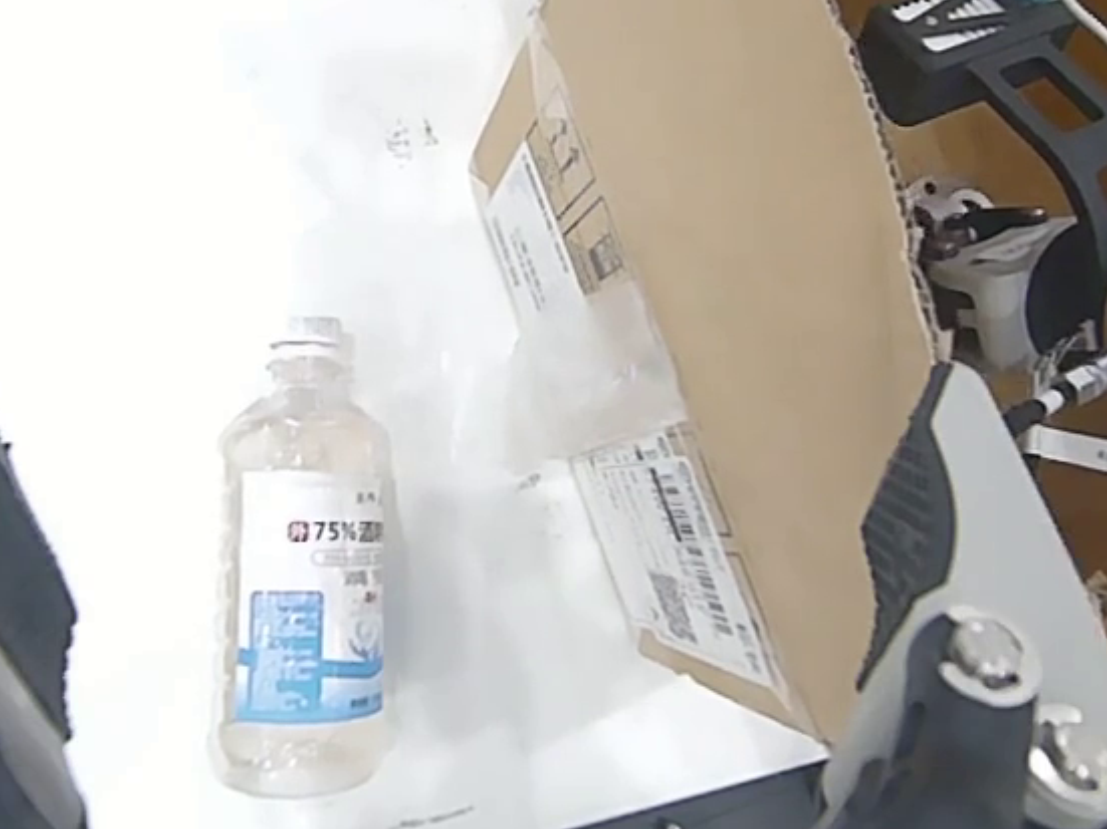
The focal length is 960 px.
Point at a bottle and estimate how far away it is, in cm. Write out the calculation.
Location: (306, 460)
Edges: (301, 796), (305, 318)
Size in the image = √((305 - 301)² + (796 - 318)²) = 478 px
Actual size ≈ 18.6 cm
Distance = focal length × actual size / size in the image = 960 × 18.6 / 478 = 37.4 cm
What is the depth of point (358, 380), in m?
0.429
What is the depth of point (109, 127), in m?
0.430
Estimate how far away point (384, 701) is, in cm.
36.7
